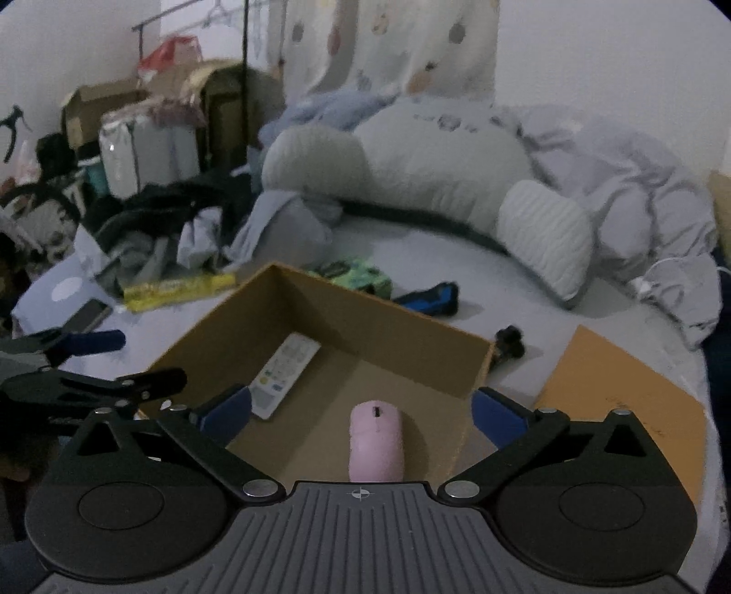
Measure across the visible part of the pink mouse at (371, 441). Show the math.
Real size ≈ 5.7 cm
Opposite edges: (349, 441), (403, 441)
Size in pixels = 403 - 349 = 54 px
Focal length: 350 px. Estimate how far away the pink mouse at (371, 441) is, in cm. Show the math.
Distance = focal length * real size / size in pixels = 350 * 5.7 / 54 = 36.9 cm
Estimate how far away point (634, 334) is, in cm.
53.6
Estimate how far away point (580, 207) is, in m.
0.553
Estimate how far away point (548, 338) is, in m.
0.518
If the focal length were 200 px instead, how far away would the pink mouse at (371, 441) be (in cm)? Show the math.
Distance = focal length * real size / size in pixels = 200 * 5.7 / 54 = 21.1 cm
